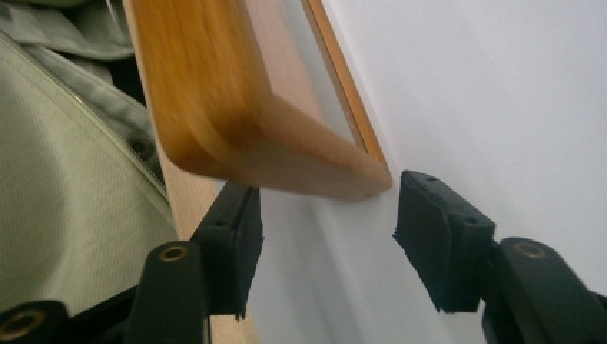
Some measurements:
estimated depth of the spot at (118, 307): 0.062 meters
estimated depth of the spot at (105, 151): 0.202 meters
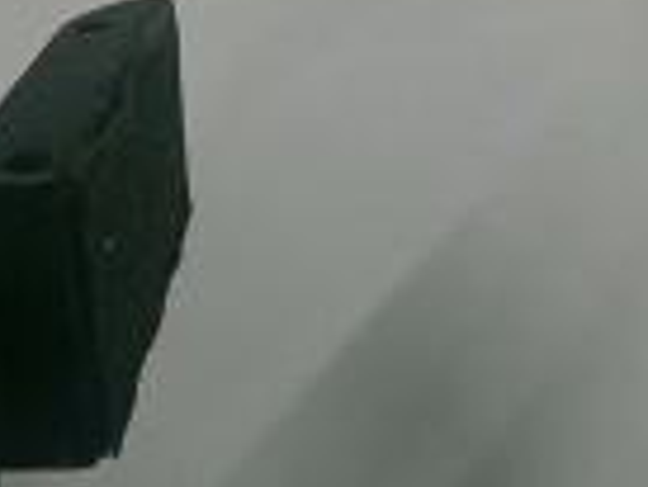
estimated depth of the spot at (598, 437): 0.128 meters
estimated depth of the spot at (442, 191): 0.145 meters
